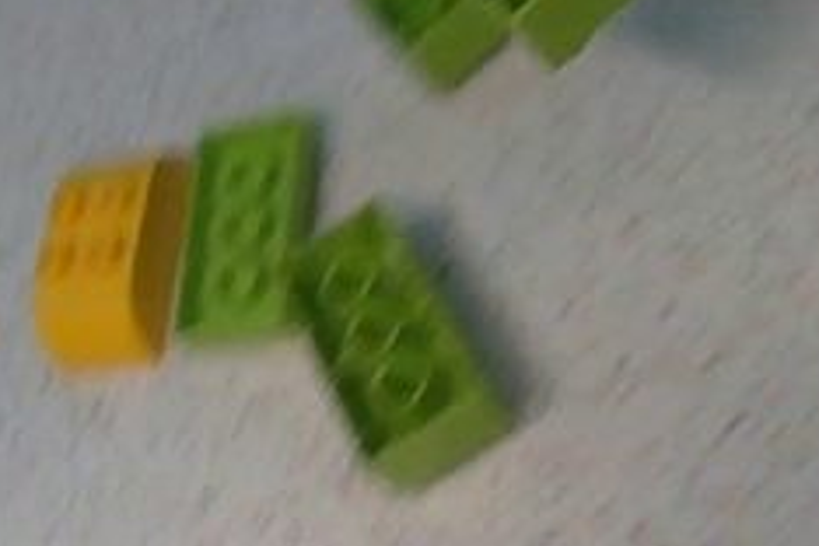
Q: After rotating the frame by 180°, which direction from the long green brick at pixel (418, 400), left or right, would you look to find the studded yellow block at pixel (106, 278)?
A: Right
Q: If the studded yellow block at pixel (106, 278) is tapped gently on its left side as the camera sees it, so it shifts a bit, are the long green brick at pixel (418, 400) and the studded yellow block at pixel (106, 278) closer together or further apart afterwards?
A: Closer together
